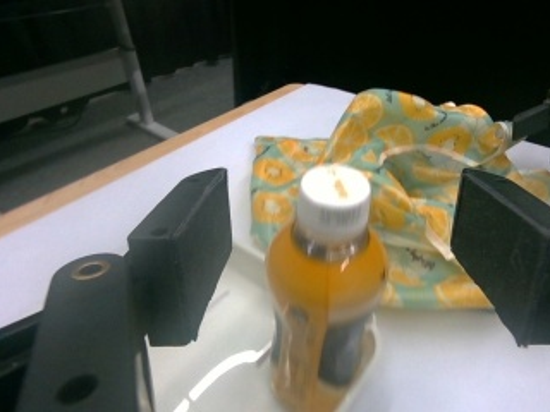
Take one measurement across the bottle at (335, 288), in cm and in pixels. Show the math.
True span ≈ 5.2 cm
Opposite edges: (270, 288), (384, 288)
Span in the image = 384 - 270 = 114 px
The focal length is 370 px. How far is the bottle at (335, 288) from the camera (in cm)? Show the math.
Distance = focal length * true span / span in the image = 370 * 5.2 / 114 = 16.9 cm
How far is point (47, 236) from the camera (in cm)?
36.4
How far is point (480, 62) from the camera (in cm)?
116.7
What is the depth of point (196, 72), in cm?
249.6
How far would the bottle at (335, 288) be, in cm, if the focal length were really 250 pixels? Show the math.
Distance = focal length * true span / span in the image = 250 * 5.2 / 114 = 11.4 cm
